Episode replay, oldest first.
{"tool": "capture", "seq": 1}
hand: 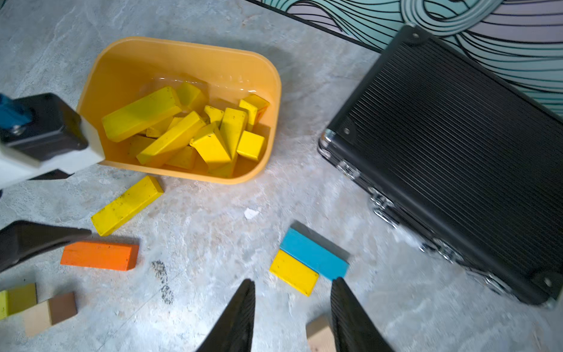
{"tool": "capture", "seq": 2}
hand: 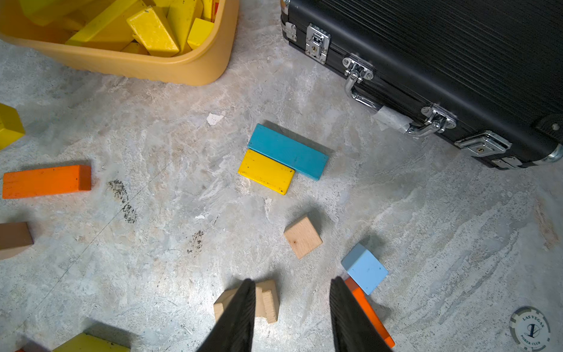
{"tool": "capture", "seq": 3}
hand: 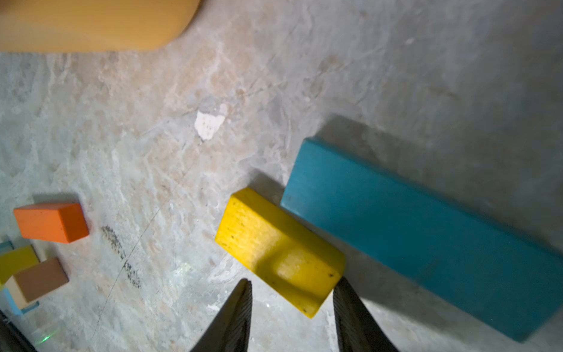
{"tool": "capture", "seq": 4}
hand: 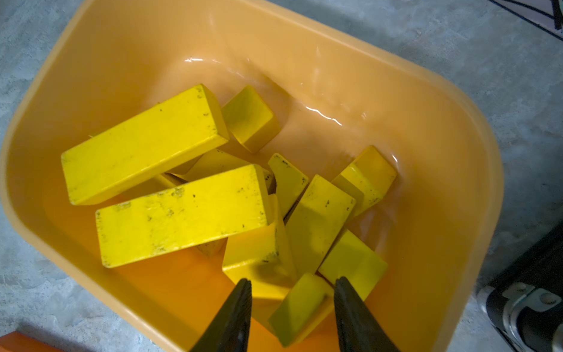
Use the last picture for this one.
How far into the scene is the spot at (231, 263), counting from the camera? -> Approx. 4.5 inches
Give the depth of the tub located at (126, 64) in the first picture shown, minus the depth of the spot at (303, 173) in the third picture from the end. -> 3.0 inches
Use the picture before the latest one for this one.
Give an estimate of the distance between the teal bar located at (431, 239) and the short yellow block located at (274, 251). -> Approx. 2.3 inches
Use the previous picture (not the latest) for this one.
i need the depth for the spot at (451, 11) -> Approx. 2.5 inches
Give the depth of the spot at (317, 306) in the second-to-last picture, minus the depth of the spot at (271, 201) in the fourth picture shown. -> -1.3 inches
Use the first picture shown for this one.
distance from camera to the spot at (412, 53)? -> Approx. 10.5 inches
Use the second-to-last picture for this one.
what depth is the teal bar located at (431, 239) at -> Approx. 2.7 inches
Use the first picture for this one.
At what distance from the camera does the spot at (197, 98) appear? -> Approx. 11.5 inches
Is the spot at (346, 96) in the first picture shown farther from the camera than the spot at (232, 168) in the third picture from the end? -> Yes
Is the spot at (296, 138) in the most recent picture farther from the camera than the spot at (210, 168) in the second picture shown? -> No
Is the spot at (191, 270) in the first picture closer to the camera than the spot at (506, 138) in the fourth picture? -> No
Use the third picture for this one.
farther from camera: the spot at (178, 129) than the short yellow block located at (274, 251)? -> Yes
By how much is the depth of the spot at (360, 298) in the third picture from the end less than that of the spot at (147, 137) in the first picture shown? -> 3.3 inches
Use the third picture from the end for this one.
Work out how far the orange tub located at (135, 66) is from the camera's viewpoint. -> Approx. 8.4 inches
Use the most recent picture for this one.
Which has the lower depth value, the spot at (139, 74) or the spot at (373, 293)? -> The spot at (373, 293)
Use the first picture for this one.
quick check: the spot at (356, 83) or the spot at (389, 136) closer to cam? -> The spot at (389, 136)
